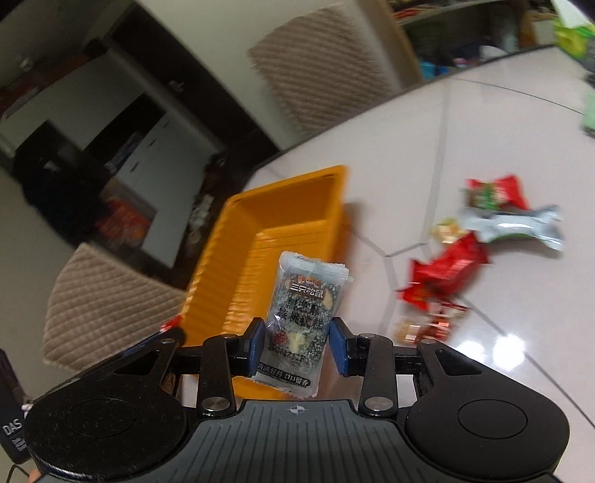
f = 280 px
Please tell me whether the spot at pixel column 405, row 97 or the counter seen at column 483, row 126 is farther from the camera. the spot at pixel column 405, row 97
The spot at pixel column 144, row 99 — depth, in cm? 225.3 centimeters
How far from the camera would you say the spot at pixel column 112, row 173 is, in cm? 182.7 centimeters
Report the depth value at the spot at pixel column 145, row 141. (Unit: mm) 2156 millimeters
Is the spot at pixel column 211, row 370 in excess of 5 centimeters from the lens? yes
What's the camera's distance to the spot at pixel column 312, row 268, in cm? 14.7 centimeters
